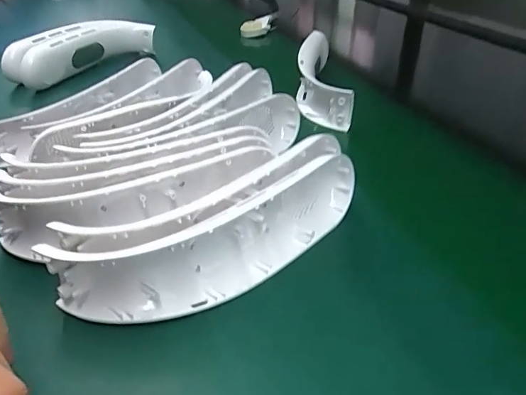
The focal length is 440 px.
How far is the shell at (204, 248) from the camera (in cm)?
25.8
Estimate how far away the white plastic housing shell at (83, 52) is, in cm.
60.7
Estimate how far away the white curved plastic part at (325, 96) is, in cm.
49.3
